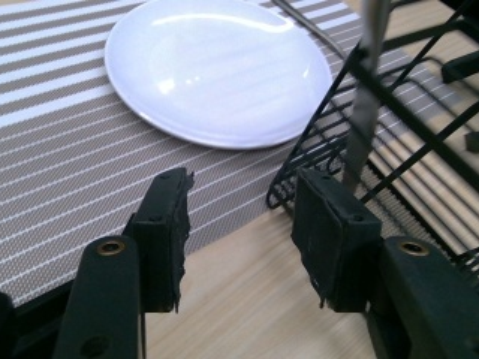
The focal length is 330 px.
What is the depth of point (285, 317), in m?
0.198
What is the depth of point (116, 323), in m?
0.052
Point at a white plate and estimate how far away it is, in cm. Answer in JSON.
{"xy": [219, 71], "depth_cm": 29.6}
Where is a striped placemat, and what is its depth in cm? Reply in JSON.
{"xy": [48, 157], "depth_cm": 23.0}
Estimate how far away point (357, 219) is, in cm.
7.6
